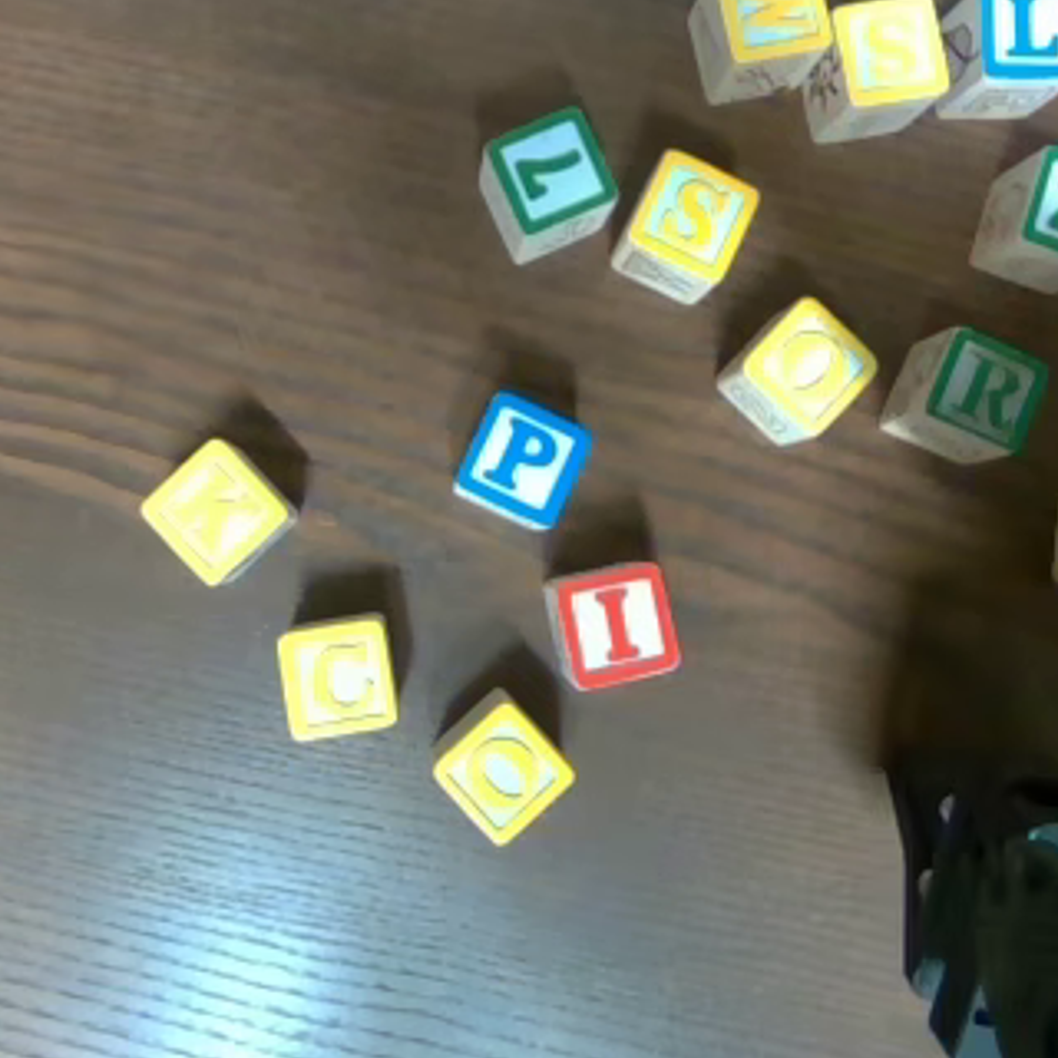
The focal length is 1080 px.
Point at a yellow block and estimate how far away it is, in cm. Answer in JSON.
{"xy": [332, 656], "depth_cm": 29.6}
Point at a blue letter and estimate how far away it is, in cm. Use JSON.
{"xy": [530, 444], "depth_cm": 29.9}
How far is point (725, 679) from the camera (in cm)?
33.0
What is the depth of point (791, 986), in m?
0.329
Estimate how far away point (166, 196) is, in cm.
32.8
